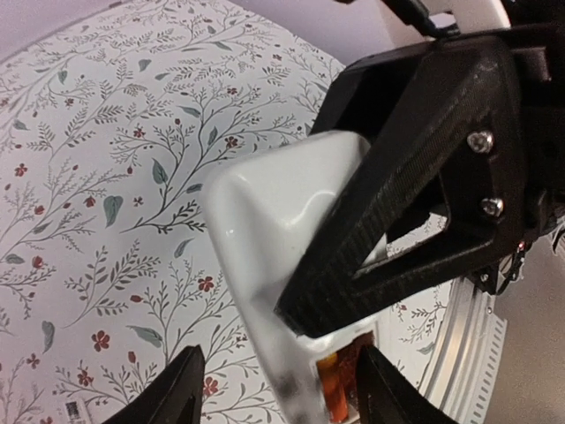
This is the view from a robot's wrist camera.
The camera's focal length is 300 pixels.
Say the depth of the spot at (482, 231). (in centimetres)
Estimated at 7.6 centimetres.
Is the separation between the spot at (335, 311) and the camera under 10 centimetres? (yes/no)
yes
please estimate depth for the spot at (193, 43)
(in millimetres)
408 millimetres or so.
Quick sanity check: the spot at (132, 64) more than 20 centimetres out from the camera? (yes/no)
yes
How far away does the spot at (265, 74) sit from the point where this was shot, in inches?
I'd say 16.3 inches.
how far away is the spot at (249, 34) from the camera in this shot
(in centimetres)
Estimated at 46.3 centimetres.
